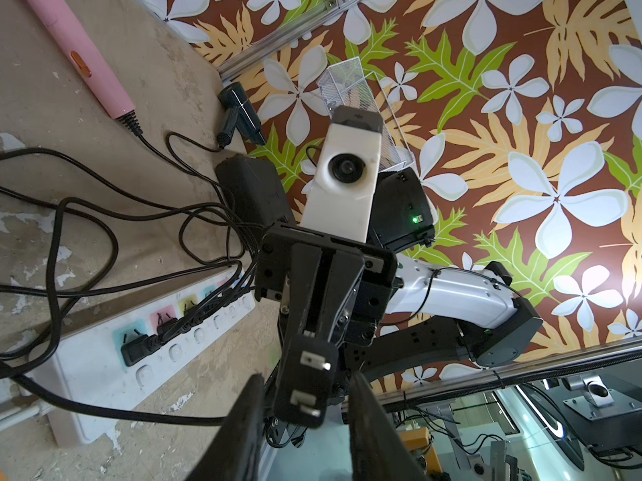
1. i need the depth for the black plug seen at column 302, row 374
9.9 cm, roughly.
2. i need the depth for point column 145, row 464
25.6 cm, roughly.
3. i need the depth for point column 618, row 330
68.4 cm, roughly.
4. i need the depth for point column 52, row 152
25.7 cm, roughly.
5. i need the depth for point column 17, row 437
18.2 cm, roughly.
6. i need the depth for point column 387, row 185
26.1 cm, roughly.
